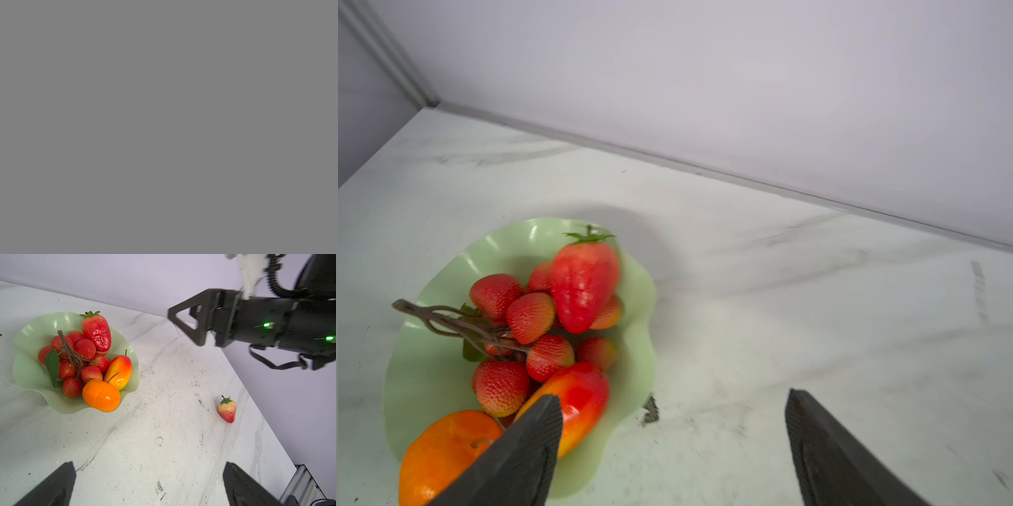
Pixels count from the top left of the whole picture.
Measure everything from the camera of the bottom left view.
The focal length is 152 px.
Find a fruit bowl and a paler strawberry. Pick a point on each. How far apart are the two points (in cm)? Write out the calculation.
Fruit bowl: pixel (29, 346), depth ≈ 27.1 cm
Paler strawberry: pixel (228, 409), depth ≈ 48.6 cm
Offset across the image ≈ 48.4 cm
Depth offset = 48.6 − 27.1 = 21.5 cm
Distance = √(offset across the image² + depth offset²) = √(48.4² + 21.5²) = 53.0 cm
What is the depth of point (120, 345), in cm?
37.5
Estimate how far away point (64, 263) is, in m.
0.41
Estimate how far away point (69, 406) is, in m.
0.26
